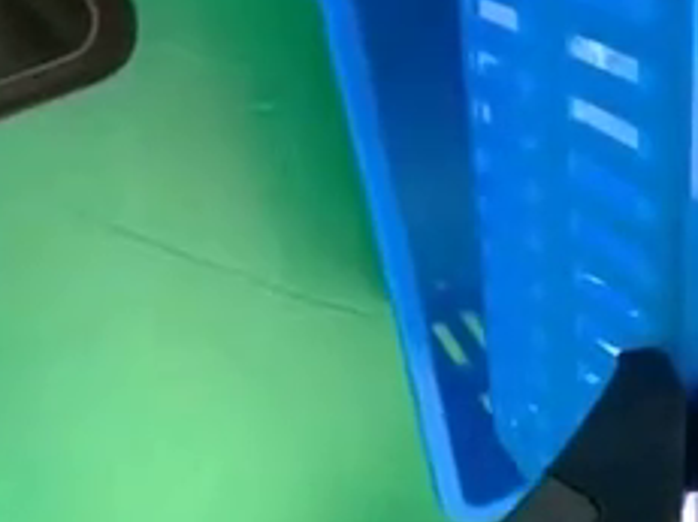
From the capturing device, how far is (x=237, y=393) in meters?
0.22

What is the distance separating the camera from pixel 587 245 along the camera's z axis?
0.12 m

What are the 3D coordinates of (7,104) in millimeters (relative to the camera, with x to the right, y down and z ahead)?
(-42, -20, 137)

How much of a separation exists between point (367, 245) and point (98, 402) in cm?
6.2

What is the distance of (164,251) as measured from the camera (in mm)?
206

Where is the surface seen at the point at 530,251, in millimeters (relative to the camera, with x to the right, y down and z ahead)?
(25, -1, 136)

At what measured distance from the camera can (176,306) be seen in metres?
0.21

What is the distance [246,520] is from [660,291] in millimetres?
156

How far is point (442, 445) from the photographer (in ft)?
0.61

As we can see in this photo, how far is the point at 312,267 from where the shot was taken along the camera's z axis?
0.22 metres

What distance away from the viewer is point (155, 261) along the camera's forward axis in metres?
0.21

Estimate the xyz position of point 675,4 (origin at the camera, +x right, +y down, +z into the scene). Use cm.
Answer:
(3.0, -2.4, 8.7)

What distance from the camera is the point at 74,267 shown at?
0.20 meters

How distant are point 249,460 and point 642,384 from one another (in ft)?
0.49

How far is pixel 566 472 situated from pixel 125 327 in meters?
0.15

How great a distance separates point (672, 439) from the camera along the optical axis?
0.08m
